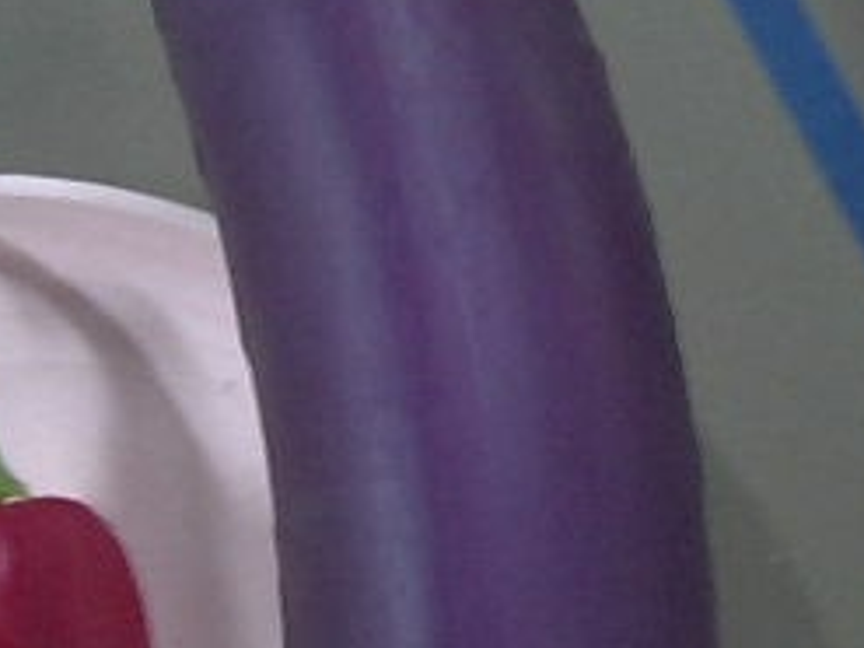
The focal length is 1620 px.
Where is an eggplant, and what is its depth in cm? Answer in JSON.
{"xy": [379, 47], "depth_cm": 9.6}
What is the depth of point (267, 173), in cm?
9.9
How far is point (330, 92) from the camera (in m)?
0.096
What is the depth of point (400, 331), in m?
0.093
